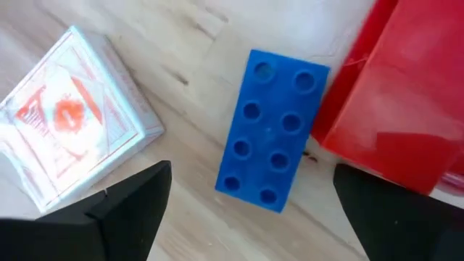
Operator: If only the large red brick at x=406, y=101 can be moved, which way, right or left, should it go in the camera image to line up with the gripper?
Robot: left
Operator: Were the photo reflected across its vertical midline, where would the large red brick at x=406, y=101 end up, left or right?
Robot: left
